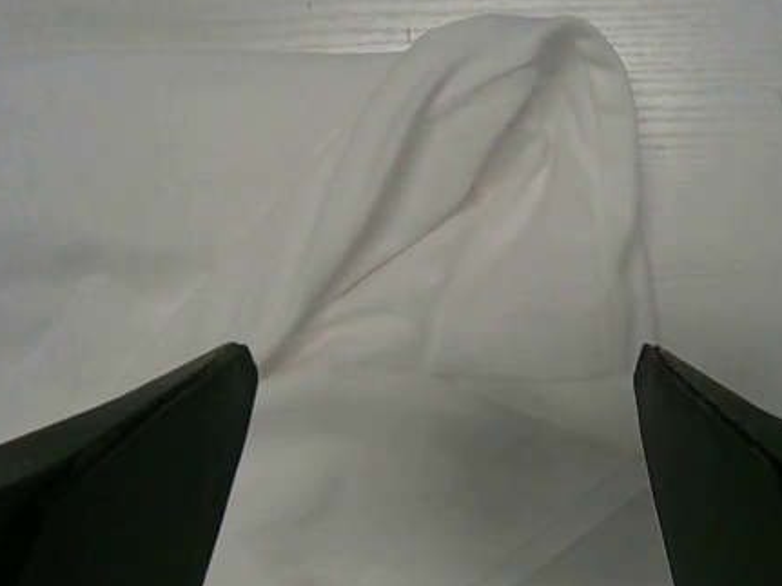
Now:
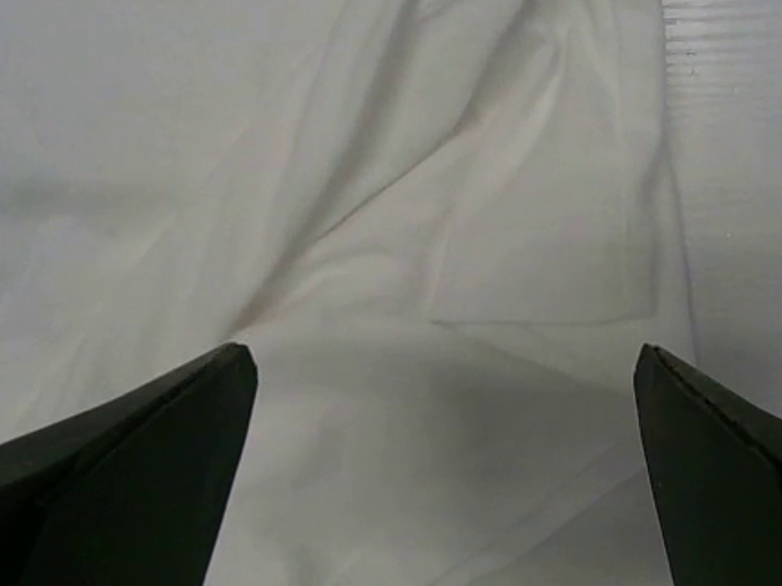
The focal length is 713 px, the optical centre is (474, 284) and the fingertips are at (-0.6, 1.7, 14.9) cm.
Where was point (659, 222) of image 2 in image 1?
[634, 291]
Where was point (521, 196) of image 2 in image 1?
[515, 267]
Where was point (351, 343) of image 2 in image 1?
[359, 393]
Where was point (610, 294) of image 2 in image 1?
[592, 353]
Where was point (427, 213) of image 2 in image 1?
[431, 279]
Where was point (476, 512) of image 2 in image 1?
[469, 548]
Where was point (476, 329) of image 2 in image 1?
[472, 383]
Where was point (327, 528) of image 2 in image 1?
[330, 563]
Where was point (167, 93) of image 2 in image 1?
[203, 170]
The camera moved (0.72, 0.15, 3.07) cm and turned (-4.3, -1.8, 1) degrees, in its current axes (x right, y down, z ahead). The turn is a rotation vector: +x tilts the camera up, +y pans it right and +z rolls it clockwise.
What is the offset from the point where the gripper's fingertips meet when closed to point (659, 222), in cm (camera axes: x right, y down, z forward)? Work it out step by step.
Same point in image 1: (634, 291)
Lens distortion: small
Without the rotation = (634, 291) rotated by (4.3, 1.8, -1) degrees = (658, 234)
Disparity in y = 234 - 222 = 12 px
Pixels from centre = 234 - 284 = -50 px
Depth = (focal length * move down - pixels from centre * move ahead) / disparity = (713 * 0.15 - (-50) * 3.07) / 12 = (106.95 - (-153.5)) / 12 = 260.45 / 12 = 21.7 cm
Right of the camera = (x - centre x) * depth / focal length = (659 - 474) * 21.7 / 713 = 5.6 cm
Down from the camera = (y - centre y) * depth / focal length = (222 - 284) * 21.7 / 713 = -1.9 cm
Offset = (right, down, depth) - fingertips = (5.6, -1.9, 21.7) - (-0.6, 1.7, 14.9) = (6.2, -3.6, 6.8) cm
If I closed now, would that point be between the fingertips? no
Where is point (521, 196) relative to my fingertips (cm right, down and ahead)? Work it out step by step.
Same point in image 1: (515, 267)
Lens distortion: small, but there's too little parallax to triangulate reliably
Depth ≈ 22.0 cm
Right of the camera = (x - centre x) * depth / focal length = (521 - 474) * 22.0 / 713 = 1.5 cm
Down from the camera = (y - centre y) * depth / focal length = (196 - 284) * 22.0 / 713 = -2.7 cm
Offset = (right, down, depth) - fingertips = (1.5, -2.7, 22.0) - (-0.6, 1.7, 14.9) = (2.1, -4.4, 7.1) cm
If I closed now, would that point be between the fingertips? no
